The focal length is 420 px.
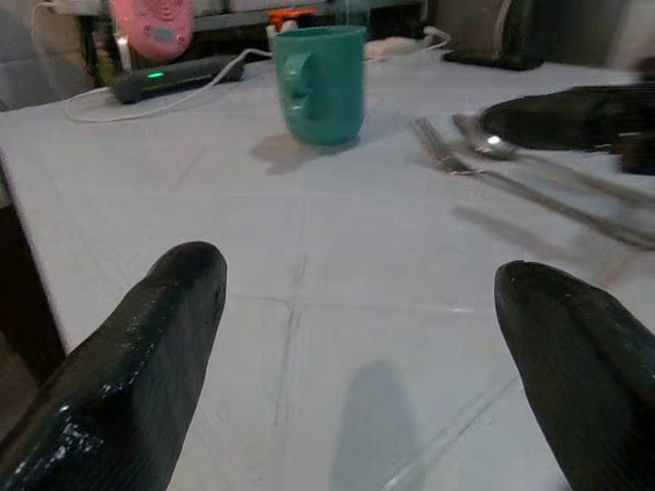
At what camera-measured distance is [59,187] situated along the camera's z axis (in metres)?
0.35

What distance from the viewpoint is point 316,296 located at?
215mm

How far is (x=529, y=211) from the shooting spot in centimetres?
27.3

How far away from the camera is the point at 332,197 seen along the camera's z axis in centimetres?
30.5

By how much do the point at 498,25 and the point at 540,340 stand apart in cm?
104.3

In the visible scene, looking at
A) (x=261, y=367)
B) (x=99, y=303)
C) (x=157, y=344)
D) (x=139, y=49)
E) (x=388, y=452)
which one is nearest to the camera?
(x=157, y=344)

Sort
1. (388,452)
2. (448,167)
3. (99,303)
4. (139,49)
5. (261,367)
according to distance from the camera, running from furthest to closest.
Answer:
(139,49) → (448,167) → (99,303) → (261,367) → (388,452)

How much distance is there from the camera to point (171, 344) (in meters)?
0.07

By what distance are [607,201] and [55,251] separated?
0.37 metres

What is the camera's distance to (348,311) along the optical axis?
0.670ft

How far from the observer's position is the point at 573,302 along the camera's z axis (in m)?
0.07

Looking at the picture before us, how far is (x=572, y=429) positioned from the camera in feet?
0.23

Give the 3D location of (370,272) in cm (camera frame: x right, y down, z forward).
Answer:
(2.3, 1.5, 22.9)

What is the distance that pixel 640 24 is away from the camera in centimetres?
78.4

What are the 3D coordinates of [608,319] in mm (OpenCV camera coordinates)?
(47, 13, 69)

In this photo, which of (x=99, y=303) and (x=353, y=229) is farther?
(x=353, y=229)

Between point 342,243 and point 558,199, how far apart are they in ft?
0.51

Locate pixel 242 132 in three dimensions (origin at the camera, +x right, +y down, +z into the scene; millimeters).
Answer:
(-93, -120, 444)

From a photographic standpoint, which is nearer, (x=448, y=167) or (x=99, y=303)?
(x=99, y=303)

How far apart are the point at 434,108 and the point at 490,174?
0.18 metres

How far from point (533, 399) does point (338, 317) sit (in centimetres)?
12.4

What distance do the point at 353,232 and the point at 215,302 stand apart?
0.18 m

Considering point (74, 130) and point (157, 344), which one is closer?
point (157, 344)
